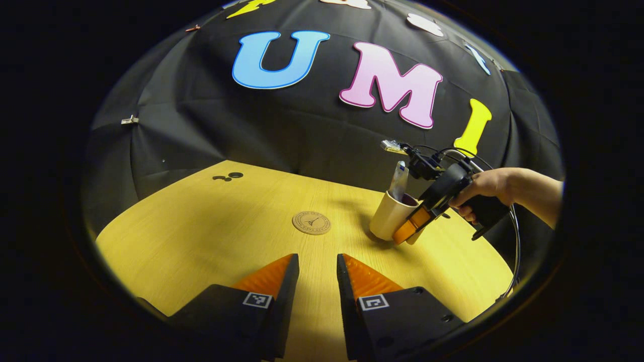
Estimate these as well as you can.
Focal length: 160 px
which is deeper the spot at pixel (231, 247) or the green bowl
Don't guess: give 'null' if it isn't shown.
null

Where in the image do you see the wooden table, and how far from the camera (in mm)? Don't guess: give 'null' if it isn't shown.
(201, 236), 220 mm

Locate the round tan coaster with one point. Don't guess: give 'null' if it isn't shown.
(311, 222)

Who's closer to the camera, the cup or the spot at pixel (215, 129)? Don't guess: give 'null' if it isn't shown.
The cup

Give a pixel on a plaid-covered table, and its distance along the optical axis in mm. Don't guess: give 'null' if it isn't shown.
null

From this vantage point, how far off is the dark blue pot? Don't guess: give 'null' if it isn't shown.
null

